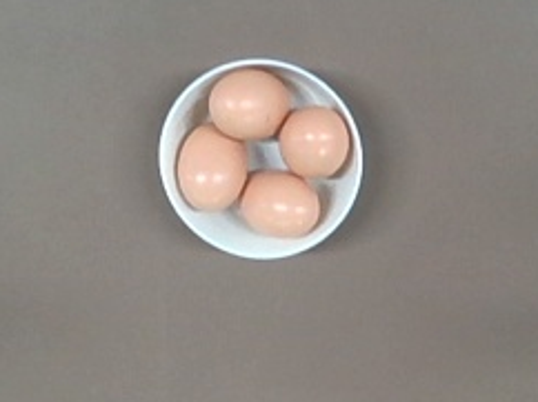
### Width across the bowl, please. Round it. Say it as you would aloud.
twelve centimetres

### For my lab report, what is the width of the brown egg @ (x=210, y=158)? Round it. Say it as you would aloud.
four centimetres

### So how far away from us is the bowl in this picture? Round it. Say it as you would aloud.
fifty-three centimetres

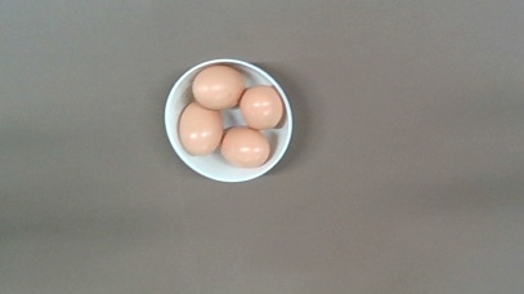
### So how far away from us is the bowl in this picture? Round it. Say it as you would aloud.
forty-nine centimetres

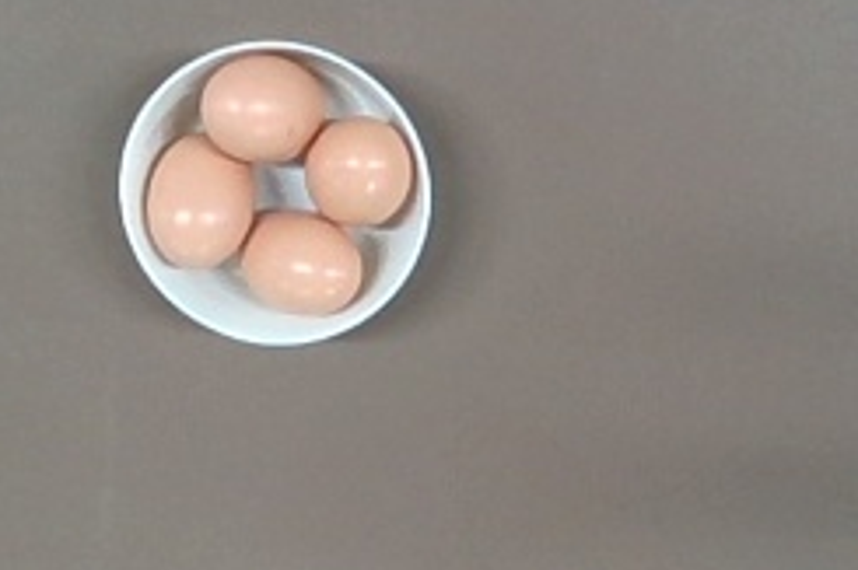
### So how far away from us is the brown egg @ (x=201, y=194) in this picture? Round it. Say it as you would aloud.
fifty-two centimetres

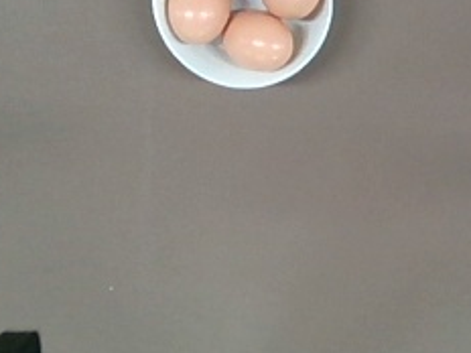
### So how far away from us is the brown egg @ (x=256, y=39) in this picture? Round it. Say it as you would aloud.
fifty-three centimetres

